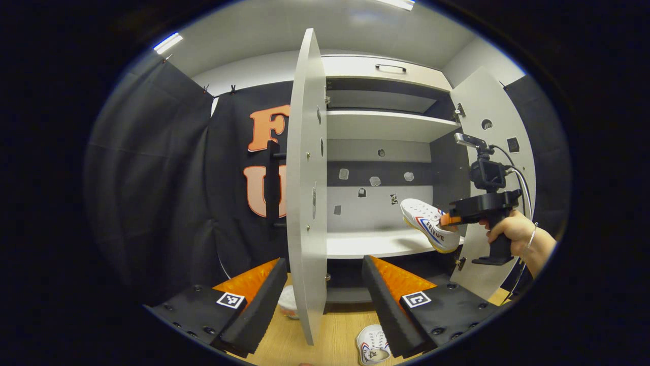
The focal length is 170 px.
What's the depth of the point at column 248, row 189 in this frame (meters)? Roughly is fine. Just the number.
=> 0.86
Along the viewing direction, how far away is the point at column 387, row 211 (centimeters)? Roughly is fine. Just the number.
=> 65
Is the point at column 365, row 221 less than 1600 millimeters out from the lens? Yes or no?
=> yes
